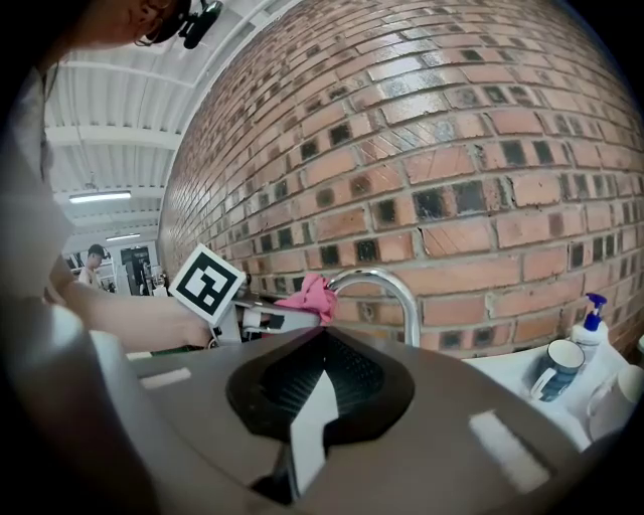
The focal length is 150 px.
From the viewpoint of this photo, the faucet arch located at (404, 291) is 17.5 centimetres away.
The camera is separated from the cloth located at (311, 294) by 21.1 centimetres.
The spot at (360, 308) lies at roughly 29.6 centimetres from the camera.
The picture puts the spot at (353, 224) at a depth of 27.9 centimetres.
The z-distance from the camera to the spot at (259, 182) is 39.7 centimetres.
The depth of the spot at (427, 165) is 19.7 centimetres.
Of the spot at (276, 230) and the spot at (195, 339), the camera is farther from the spot at (276, 230).
In this image, the depth of the spot at (200, 163) is roughly 66.1 centimetres.
